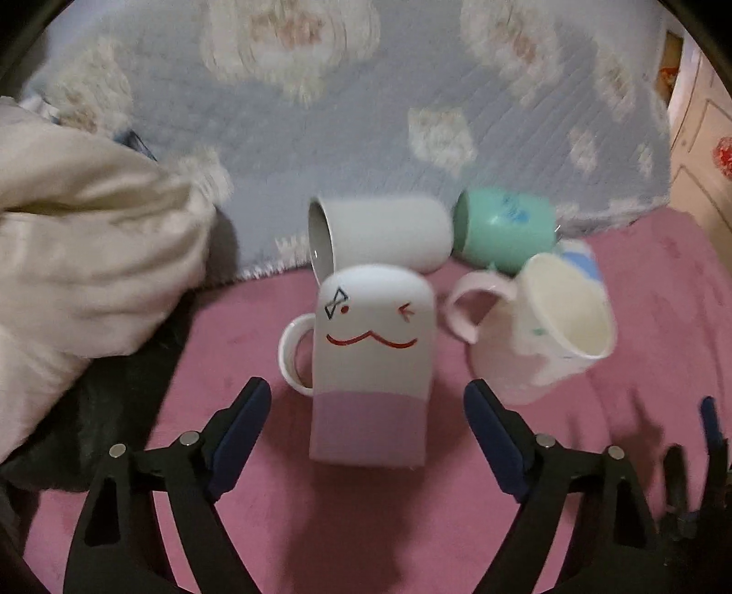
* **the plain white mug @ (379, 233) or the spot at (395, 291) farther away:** plain white mug @ (379, 233)
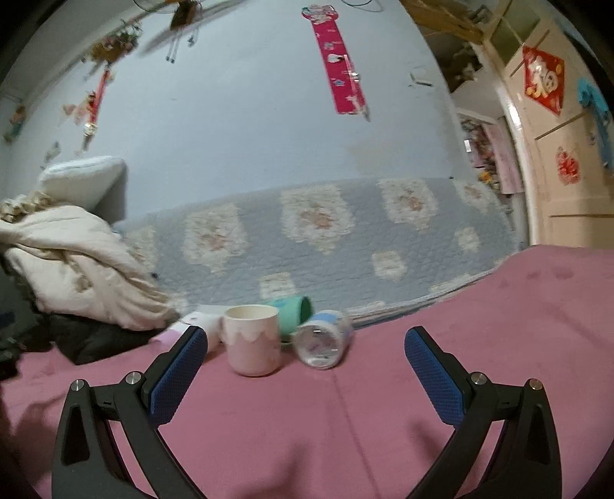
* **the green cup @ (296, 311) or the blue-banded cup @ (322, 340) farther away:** green cup
